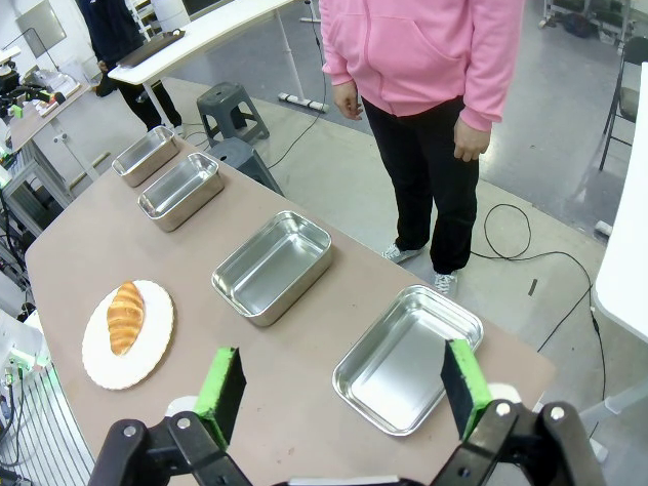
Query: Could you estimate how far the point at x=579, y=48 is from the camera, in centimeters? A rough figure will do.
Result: 254cm
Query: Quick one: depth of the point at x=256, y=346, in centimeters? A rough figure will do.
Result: 54cm
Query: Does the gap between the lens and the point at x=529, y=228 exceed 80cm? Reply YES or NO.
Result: YES
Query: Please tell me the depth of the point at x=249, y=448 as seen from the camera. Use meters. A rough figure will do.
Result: 0.45m
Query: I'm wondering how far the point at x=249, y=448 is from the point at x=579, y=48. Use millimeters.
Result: 3925mm
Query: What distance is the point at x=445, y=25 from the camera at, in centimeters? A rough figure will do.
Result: 58cm
